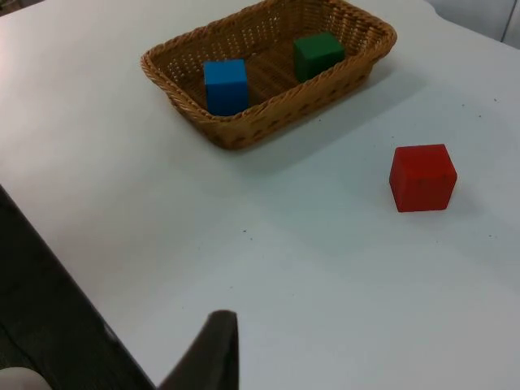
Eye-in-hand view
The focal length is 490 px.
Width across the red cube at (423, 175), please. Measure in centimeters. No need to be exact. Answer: I'd put it at 7 cm.
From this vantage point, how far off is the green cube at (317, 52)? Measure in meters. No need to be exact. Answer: I'd say 0.62 m.
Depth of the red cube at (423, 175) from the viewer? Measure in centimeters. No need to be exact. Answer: Somewhere near 48 cm.
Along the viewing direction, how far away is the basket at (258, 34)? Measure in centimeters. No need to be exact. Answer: 70 cm.
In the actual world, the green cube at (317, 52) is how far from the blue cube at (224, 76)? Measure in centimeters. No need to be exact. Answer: About 12 cm.
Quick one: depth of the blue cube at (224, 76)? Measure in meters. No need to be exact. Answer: Roughly 0.59 m from the viewpoint.
